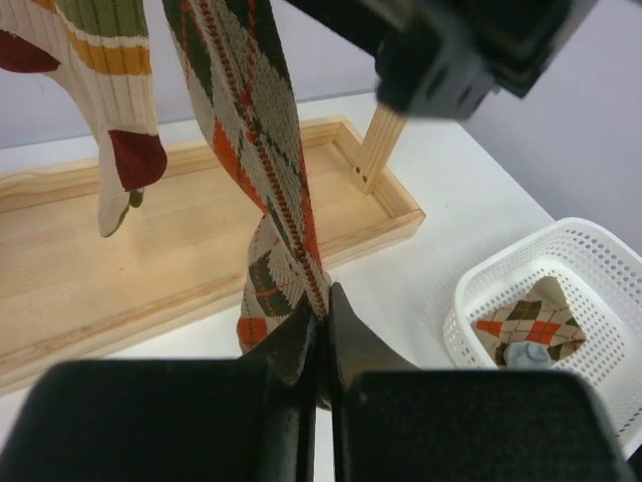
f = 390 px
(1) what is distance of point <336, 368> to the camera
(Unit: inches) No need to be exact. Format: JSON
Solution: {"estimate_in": 3}
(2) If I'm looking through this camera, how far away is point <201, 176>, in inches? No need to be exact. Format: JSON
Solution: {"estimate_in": 23}
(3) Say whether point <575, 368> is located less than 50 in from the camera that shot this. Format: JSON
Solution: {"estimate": true}
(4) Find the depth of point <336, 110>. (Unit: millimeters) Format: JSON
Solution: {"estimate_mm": 758}
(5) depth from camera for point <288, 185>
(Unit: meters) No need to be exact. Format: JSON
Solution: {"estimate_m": 0.10}
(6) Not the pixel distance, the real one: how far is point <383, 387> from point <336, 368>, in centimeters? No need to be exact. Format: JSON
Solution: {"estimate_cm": 5}
